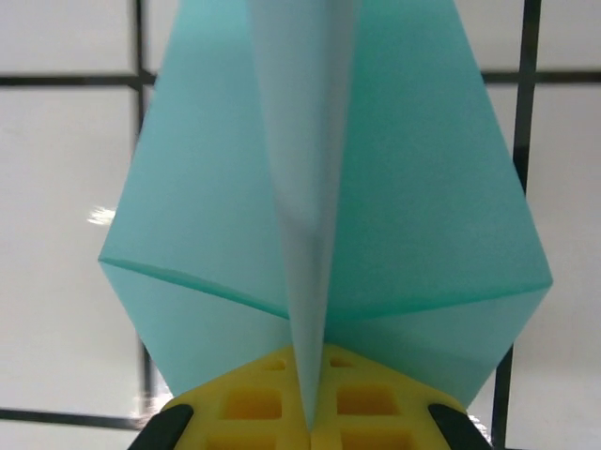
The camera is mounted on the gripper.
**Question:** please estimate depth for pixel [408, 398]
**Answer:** 65 mm

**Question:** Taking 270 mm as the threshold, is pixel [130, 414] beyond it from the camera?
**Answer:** no

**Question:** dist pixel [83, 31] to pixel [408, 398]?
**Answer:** 118 mm

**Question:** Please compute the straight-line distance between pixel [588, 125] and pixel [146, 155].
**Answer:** 110 mm

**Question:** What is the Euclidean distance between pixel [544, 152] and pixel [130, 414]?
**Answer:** 135 mm

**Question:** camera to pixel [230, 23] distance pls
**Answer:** 90 mm

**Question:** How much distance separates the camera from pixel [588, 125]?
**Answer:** 90 mm

